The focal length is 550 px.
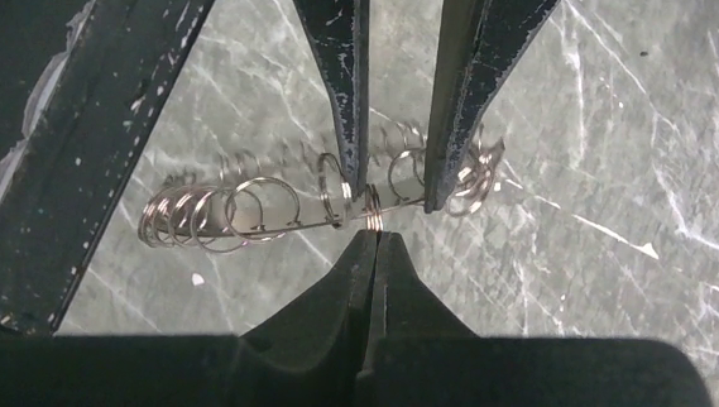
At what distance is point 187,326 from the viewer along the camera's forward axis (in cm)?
43.0

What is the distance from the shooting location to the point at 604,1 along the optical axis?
423 millimetres

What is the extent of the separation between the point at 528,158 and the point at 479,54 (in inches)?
13.60

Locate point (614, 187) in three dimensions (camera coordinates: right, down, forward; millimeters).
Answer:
(222, -14, 461)

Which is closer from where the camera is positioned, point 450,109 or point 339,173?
point 450,109

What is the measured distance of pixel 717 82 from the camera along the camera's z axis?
17.89 inches

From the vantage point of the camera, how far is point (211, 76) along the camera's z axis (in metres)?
0.391

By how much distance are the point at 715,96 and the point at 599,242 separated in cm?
16.6

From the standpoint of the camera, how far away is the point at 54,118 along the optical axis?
37.9 cm

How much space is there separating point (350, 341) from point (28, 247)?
0.392 metres

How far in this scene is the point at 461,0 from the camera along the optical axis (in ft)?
0.416

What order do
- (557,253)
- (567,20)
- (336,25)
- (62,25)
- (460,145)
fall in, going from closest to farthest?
(336,25) < (460,145) < (62,25) < (567,20) < (557,253)

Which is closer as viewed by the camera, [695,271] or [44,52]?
[44,52]

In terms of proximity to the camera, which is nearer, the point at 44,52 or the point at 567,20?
the point at 44,52

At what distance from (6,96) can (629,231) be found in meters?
0.492

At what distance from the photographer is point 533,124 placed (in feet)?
1.432

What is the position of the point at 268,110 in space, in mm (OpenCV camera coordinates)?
(-66, -68, 402)

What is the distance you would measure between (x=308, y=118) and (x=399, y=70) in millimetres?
78

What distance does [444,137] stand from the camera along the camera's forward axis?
0.140m

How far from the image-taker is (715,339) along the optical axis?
51.5 cm

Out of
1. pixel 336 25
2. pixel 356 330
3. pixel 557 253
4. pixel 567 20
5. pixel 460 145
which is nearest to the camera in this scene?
pixel 356 330

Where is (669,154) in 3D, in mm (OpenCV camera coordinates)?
(274, -43, 463)

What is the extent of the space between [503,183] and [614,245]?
124mm
